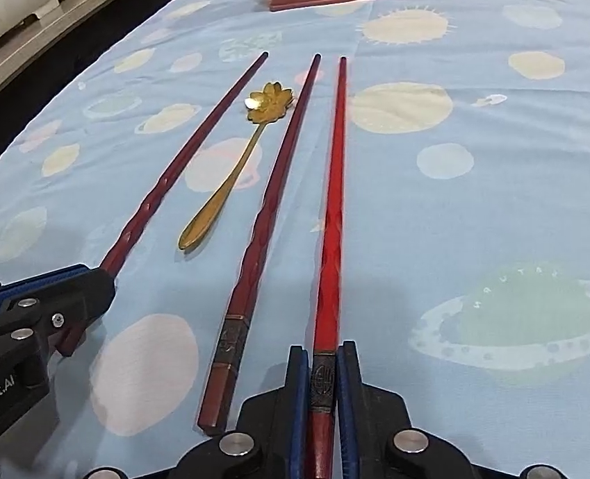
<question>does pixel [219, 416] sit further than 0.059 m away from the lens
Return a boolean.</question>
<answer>True</answer>
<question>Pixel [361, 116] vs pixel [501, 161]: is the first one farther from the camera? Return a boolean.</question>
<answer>True</answer>
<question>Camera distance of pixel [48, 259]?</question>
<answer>0.204 m</answer>
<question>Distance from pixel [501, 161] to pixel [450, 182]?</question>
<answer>0.026 m</answer>
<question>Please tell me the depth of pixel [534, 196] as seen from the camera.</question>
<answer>0.149 m</answer>
